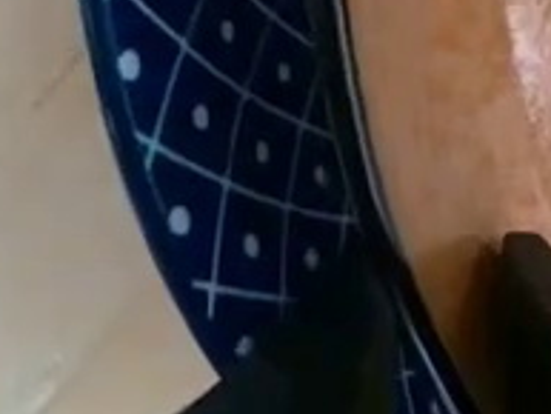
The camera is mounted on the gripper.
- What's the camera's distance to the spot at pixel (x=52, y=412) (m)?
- 0.138 m
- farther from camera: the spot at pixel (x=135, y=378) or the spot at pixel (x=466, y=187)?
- the spot at pixel (x=135, y=378)
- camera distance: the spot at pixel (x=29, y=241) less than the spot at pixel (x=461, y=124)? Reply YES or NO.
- NO
